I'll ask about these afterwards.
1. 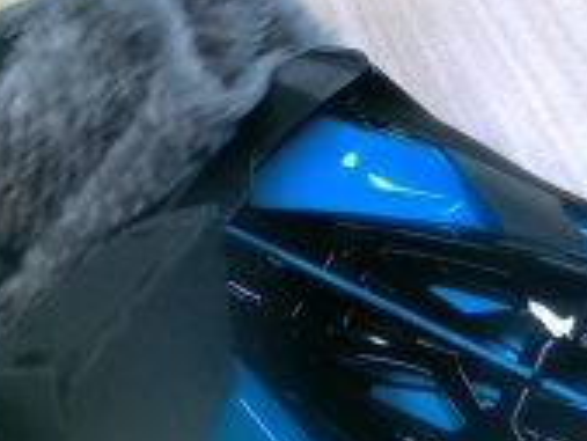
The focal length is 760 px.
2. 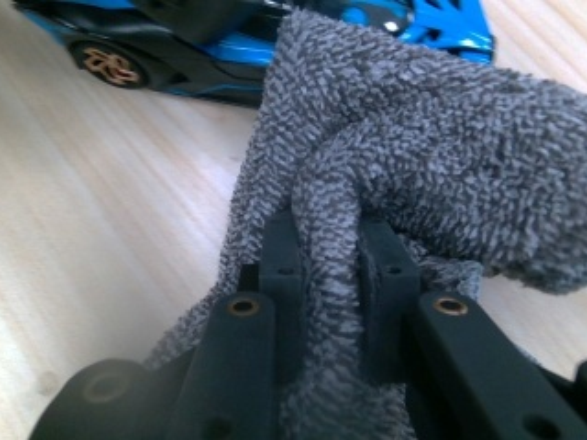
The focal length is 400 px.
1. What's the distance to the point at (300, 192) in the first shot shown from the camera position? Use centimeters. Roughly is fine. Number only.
11
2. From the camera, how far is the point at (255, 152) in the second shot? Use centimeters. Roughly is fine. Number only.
9
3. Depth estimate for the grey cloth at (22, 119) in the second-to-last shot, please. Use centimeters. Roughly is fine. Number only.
11
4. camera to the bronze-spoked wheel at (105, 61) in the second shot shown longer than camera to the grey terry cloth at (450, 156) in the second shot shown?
Yep
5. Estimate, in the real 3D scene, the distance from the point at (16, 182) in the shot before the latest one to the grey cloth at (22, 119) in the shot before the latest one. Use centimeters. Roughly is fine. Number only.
1
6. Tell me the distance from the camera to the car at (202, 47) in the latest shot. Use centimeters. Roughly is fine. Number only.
11
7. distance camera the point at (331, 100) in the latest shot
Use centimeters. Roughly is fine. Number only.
9
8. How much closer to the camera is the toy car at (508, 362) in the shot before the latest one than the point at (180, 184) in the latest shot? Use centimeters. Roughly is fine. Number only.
4
